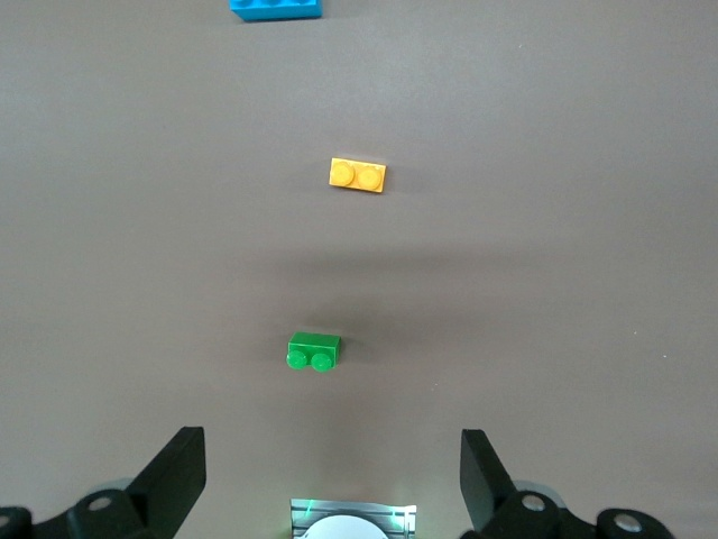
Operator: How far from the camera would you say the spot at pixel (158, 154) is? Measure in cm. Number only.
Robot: 54.6
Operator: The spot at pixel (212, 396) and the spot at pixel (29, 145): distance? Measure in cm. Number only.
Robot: 41.1
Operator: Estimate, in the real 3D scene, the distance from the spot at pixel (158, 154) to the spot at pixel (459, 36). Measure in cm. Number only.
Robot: 38.9
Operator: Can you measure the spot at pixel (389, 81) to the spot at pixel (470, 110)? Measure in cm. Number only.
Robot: 10.0
